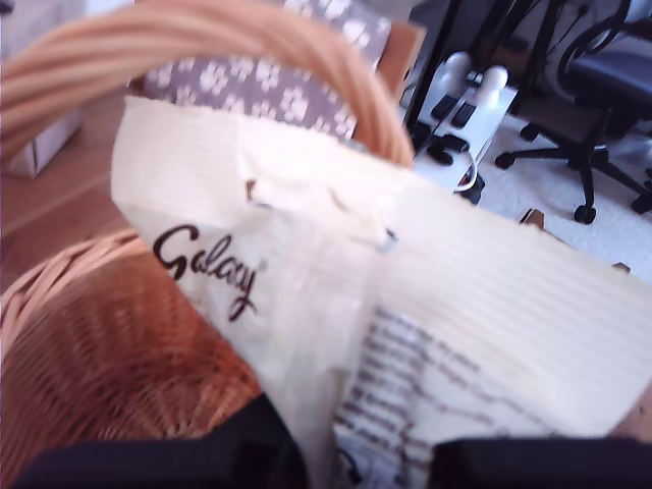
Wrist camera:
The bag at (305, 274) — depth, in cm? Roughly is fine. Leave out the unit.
8
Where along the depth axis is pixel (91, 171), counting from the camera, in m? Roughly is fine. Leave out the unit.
0.45
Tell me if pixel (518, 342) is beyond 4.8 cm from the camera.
Yes.
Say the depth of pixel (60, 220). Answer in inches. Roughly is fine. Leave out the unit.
16
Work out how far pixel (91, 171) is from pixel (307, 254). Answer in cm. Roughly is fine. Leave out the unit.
45
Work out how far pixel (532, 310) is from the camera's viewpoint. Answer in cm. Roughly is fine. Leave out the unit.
7
